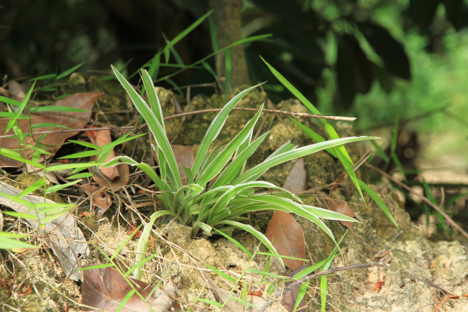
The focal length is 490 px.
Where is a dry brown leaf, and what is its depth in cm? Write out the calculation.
Pixel: (287, 222)
Opposite edges: (286, 265), (300, 158)
Apparent size = √((300 − 286)² + (265 − 158)²) = 108 px
Real size ≈ 11.2 cm
Distance from the camera = focal length × real size / apparent size = 490 × 11.2 / 108 = 50.8 cm
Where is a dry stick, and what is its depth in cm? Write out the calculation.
Pixel: (266, 111)
Opposite edges: (164, 118), (355, 117)
Apparent size = √((355 − 164)² + (118 − 117)²) = 191 px
Real size ≈ 19.1 cm
Distance from the camera = focal length × real size / apparent size = 490 × 19.1 / 191 = 49.0 cm
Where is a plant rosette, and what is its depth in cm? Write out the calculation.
Pixel: (227, 169)
Opposite edges: (114, 158), (354, 220)
Apparent size = √((354 − 114)² + (220 − 158)²) = 248 px
Real size ≈ 24.8 cm
Distance from the camera = focal length × real size / apparent size = 490 × 24.8 / 248 = 49.0 cm
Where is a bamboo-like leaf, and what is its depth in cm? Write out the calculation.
Pixel: (184, 34)
Opposite edges: (164, 53), (212, 10)
Apparent size = √((212 − 164)² + (53 − 10)²) = 64 px
Real size ≈ 8.1 cm
Distance from the camera = focal length × real size / apparent size = 490 × 8.1 / 64 = 62.0 cm
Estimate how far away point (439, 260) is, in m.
0.581
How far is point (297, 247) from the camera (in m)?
0.497
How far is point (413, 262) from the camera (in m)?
0.557
